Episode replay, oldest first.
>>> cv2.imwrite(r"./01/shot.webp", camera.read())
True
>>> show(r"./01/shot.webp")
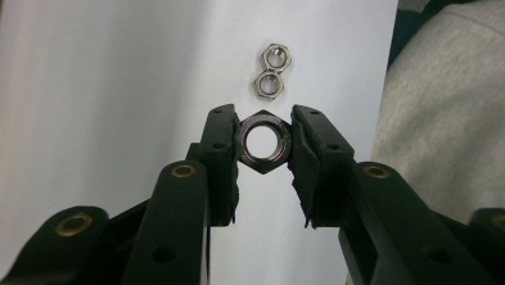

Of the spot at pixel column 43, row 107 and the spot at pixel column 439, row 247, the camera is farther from the spot at pixel column 43, row 107.
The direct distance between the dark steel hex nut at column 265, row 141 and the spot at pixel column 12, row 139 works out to 19 cm.
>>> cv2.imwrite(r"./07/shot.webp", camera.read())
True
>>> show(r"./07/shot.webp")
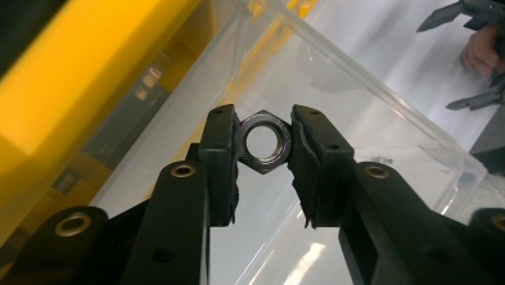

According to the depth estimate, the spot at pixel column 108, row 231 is 6 cm from the camera.
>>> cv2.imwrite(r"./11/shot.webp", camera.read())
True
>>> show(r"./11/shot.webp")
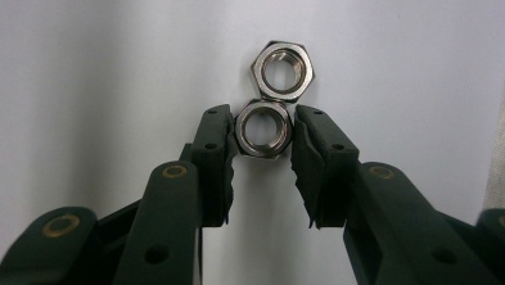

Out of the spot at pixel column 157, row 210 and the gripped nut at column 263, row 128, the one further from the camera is the gripped nut at column 263, row 128.
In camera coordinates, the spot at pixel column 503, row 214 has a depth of 6 cm.
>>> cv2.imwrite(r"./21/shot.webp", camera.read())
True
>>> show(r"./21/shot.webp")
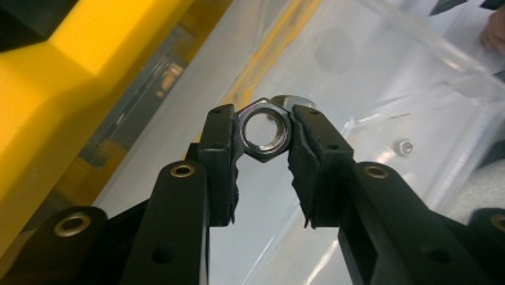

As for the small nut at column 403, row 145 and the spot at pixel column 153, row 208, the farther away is the small nut at column 403, row 145.
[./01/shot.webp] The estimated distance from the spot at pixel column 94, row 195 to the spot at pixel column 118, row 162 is 3 cm.
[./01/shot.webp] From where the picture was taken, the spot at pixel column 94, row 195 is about 21 cm away.
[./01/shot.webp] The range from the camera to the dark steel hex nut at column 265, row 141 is 22 cm.
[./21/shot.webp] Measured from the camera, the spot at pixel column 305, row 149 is 9 cm away.
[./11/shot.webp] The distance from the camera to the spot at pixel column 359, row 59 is 11 cm.
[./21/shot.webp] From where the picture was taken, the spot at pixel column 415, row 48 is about 38 cm away.
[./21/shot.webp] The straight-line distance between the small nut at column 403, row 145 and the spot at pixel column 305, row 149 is 34 cm.
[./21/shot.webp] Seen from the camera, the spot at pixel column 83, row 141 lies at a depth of 6 cm.
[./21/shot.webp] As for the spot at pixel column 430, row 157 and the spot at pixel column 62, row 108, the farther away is the spot at pixel column 430, row 157.
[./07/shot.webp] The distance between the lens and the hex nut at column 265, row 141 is 37 cm.
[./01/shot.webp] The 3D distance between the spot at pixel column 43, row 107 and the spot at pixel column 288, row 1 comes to 21 cm.
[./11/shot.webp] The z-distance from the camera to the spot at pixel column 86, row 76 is 11 cm.
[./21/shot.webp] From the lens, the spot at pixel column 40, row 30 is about 6 cm away.
